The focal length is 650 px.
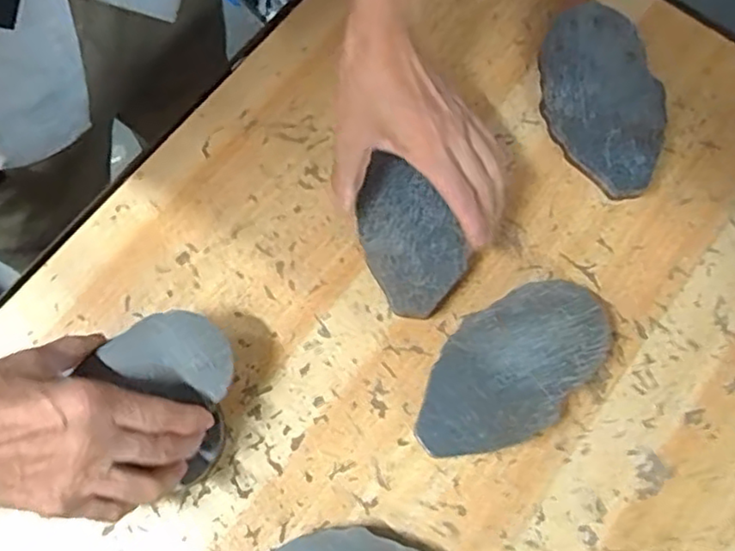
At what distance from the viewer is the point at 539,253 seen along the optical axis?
52.5 centimetres

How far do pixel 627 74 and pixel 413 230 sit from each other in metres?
0.227

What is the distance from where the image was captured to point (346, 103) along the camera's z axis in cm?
45.6

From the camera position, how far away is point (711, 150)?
0.553 metres

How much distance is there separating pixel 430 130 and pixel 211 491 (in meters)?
0.296

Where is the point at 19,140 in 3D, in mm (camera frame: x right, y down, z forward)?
(-288, -112, 537)

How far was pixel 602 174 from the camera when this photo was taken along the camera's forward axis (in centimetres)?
52.6

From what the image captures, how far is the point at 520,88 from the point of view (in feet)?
1.861

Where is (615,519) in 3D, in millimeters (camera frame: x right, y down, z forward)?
(175, 172, 464)

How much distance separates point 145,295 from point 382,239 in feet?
0.620

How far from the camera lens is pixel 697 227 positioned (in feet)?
1.755

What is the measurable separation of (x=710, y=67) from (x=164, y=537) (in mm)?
591

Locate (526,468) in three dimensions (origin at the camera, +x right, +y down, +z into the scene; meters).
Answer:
(0.116, 0.141, 0.477)

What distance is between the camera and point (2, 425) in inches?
13.49

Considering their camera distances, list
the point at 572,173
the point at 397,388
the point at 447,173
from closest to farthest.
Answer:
the point at 447,173
the point at 397,388
the point at 572,173

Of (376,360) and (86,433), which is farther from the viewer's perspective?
(376,360)

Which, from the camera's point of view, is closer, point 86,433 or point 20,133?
point 86,433

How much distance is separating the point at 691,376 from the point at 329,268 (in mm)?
286

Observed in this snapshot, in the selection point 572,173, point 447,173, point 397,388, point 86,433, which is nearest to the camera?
point 86,433

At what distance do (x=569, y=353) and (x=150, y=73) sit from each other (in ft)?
1.679

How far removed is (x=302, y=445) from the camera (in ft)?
1.563

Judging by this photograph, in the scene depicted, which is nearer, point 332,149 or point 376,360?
point 376,360

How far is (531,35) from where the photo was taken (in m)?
0.589
